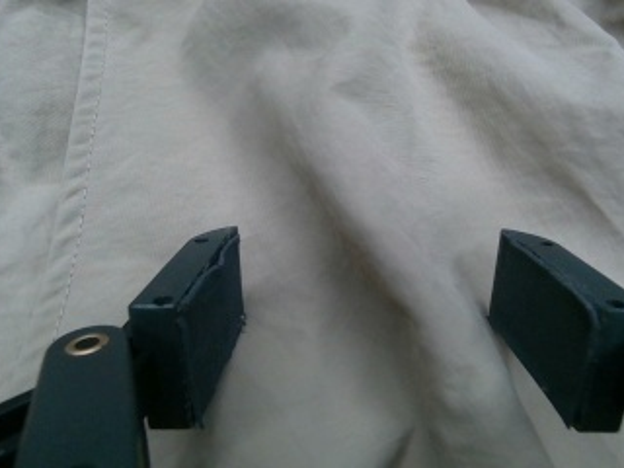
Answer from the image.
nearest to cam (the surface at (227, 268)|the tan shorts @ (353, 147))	surface at (227, 268)
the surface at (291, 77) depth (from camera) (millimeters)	161
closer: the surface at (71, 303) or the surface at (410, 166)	surface at (71, 303)
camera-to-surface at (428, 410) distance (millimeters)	94
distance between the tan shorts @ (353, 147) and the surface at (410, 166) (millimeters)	20
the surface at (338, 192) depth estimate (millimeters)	124
